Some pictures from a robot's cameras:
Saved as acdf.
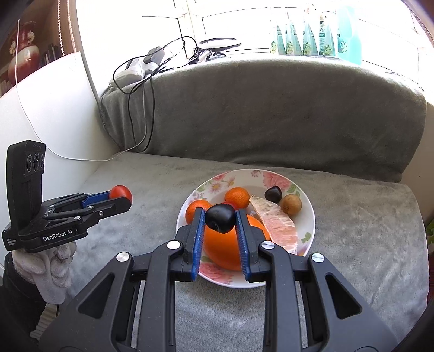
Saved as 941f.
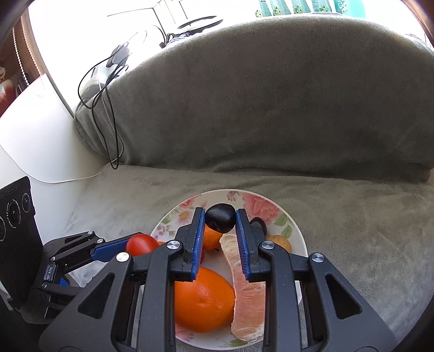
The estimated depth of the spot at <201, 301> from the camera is 10 centimeters.
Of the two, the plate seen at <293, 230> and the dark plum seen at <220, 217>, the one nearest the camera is the dark plum.
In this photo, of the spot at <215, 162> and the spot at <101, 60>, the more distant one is the spot at <101, 60>.
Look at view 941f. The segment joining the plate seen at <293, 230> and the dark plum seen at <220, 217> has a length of 8 centimeters.
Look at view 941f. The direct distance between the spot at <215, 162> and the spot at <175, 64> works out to 17 centimeters.
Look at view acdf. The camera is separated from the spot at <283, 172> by 29 centimeters.
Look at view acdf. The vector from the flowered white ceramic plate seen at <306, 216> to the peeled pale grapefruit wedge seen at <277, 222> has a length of 4 centimeters.
